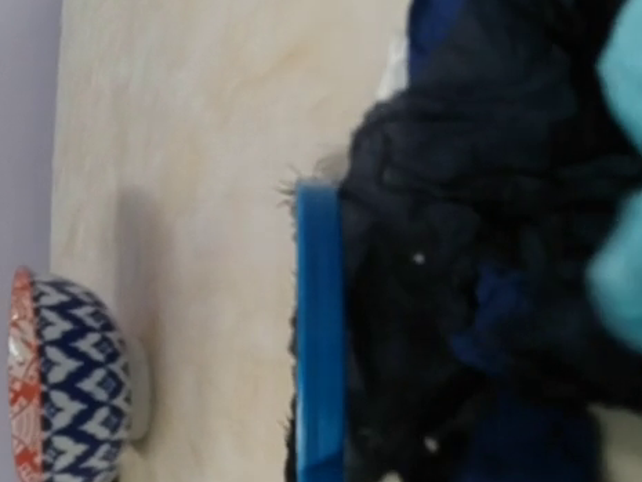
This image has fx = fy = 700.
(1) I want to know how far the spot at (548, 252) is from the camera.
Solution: 10.6 cm
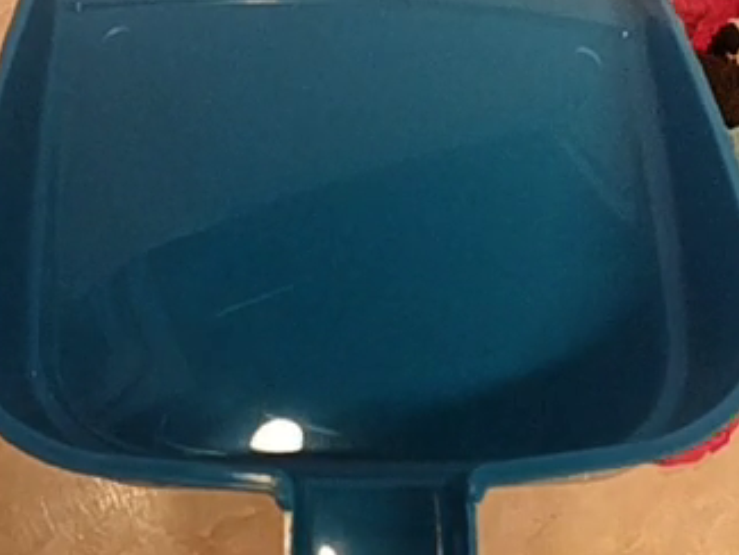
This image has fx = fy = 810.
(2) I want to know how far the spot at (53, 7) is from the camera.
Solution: 13.5 cm
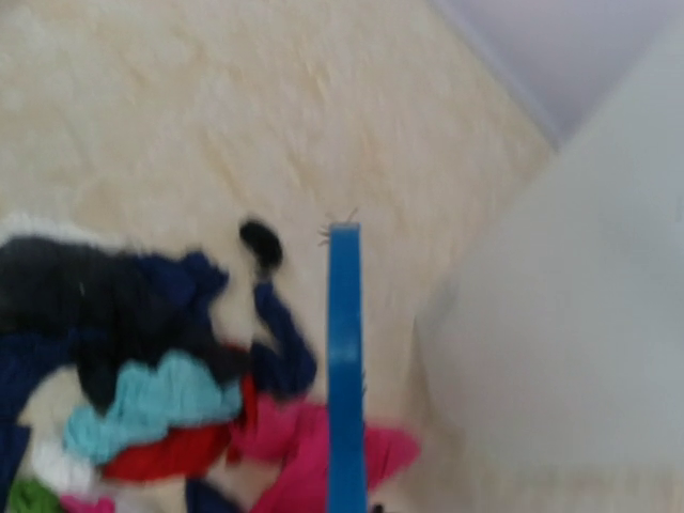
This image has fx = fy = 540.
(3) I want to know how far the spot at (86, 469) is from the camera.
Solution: 21.8 cm
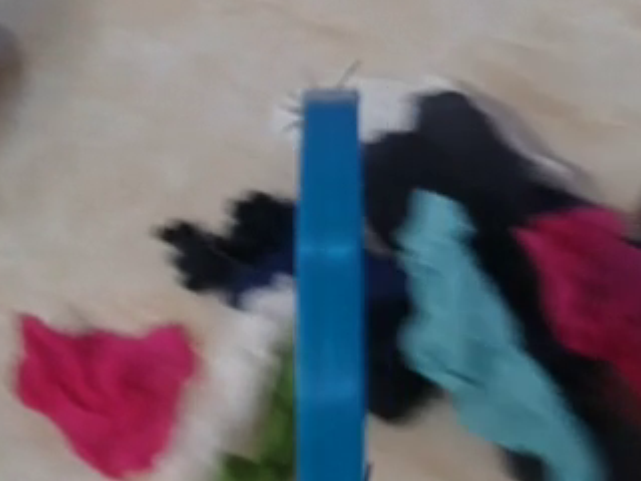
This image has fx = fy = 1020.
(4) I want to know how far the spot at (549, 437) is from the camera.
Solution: 27.3 cm
